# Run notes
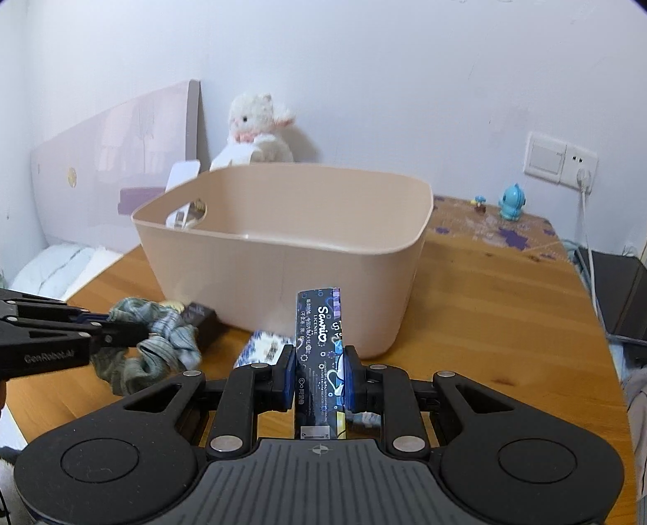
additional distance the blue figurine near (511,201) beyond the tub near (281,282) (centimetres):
28.3
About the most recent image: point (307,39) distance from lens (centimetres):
55.0
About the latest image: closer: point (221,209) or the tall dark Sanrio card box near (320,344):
tall dark Sanrio card box near (320,344)
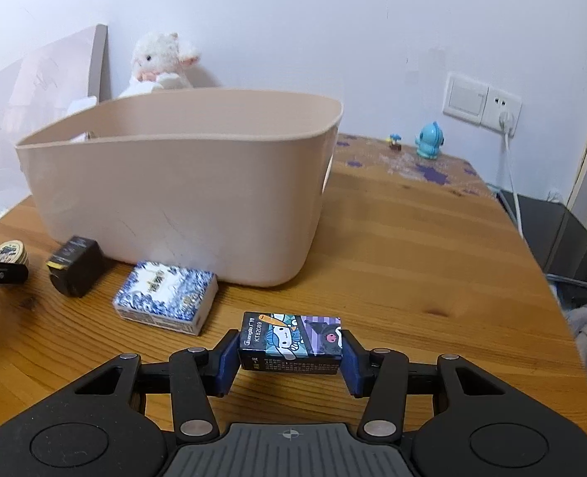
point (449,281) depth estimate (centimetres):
25.4
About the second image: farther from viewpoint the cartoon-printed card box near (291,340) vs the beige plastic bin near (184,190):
beige plastic bin
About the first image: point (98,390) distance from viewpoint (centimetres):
22.9
